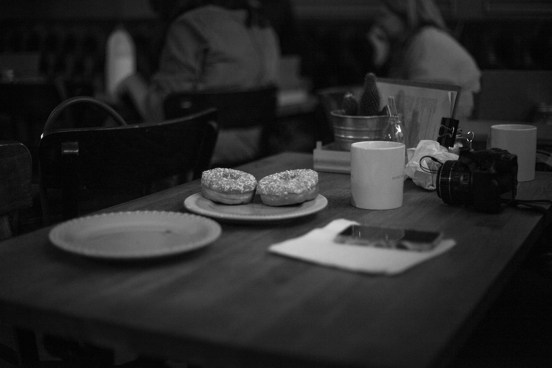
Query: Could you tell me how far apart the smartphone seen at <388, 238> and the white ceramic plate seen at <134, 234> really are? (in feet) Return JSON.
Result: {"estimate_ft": 1.1}
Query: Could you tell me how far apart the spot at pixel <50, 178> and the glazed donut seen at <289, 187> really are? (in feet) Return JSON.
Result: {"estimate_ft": 1.6}
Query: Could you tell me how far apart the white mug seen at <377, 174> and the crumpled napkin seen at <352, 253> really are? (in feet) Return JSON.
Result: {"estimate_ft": 0.8}
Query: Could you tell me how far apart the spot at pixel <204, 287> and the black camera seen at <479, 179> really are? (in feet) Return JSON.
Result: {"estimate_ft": 1.6}
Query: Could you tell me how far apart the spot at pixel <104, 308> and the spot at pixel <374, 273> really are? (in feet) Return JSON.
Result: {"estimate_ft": 1.0}
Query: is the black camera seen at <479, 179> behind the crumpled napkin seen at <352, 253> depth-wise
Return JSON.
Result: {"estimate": true}
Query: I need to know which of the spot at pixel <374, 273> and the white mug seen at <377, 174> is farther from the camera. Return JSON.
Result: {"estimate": "white mug seen at <377, 174>"}
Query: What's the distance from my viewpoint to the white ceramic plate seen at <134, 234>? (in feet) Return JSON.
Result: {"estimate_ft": 4.0}
